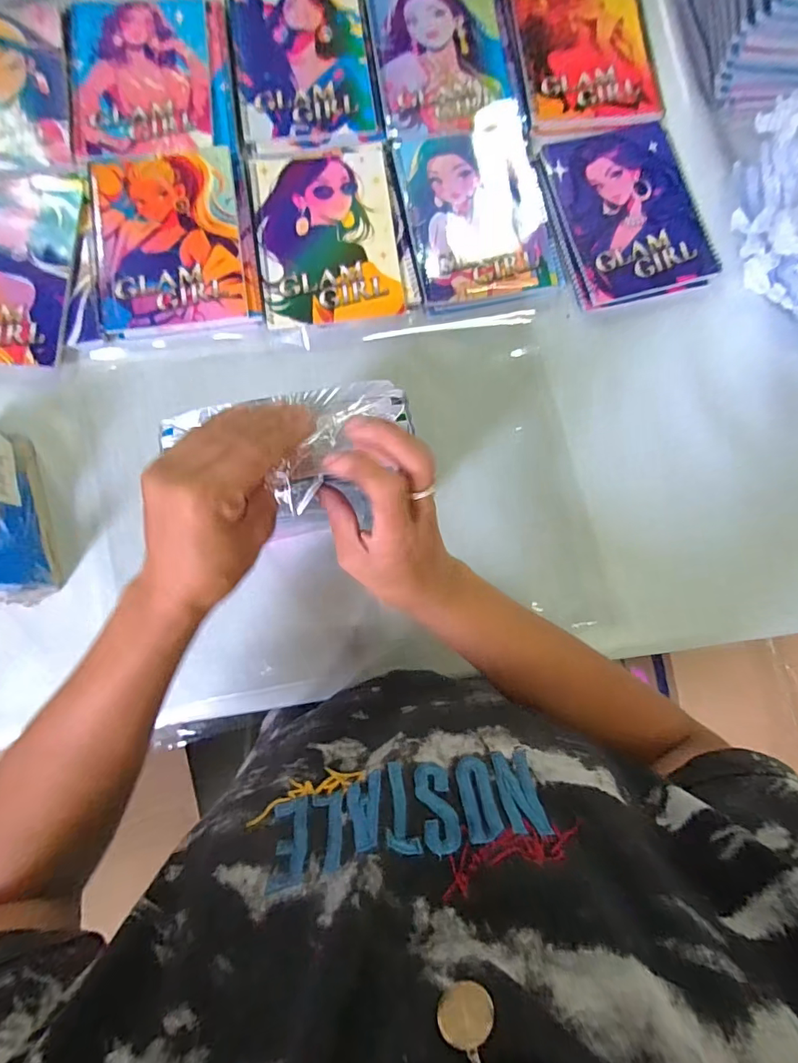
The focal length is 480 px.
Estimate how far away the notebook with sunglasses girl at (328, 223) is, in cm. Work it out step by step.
Opposite edges: (317, 153), (338, 323)
Real span: about 18.6 cm
Span in pixels = sqrt((338 - 317)^2 + (323 - 153)^2) = 171 px
Depth = focal length * real span / span in pixels = 480 * 18.6 / 171 = 52.2 cm
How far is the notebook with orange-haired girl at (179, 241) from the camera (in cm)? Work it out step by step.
Opposite edges: (155, 155), (175, 328)
Real span: about 18.5 cm
Span in pixels = sqrt((175 - 155)^2 + (328 - 155)^2) = 174 px
Depth = focal length * real span / span in pixels = 480 * 18.5 / 174 = 51.0 cm
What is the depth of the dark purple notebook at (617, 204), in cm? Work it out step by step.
Opposite edges: (599, 132), (653, 296)
Real span: about 19.3 cm
Span in pixels = sqrt((653 - 599)^2 + (296 - 132)^2) = 173 px
Depth = focal length * real span / span in pixels = 480 * 19.3 / 173 = 53.5 cm
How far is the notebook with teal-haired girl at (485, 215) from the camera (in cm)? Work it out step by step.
Opposite edges: (485, 104), (529, 290)
Real span: about 21.1 cm
Span in pixels = sqrt((529 - 485)^2 + (290 - 104)^2) = 191 px
Depth = focal length * real span / span in pixels = 480 * 21.1 / 191 = 53.0 cm
